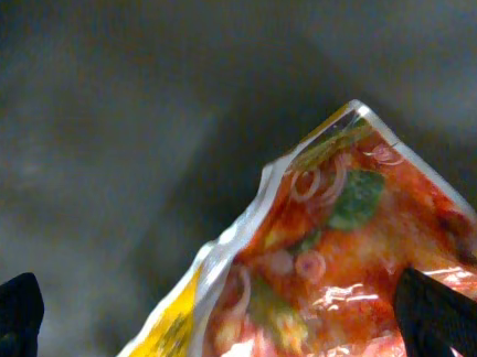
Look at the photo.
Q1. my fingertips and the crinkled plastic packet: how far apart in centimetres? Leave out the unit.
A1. 2.4

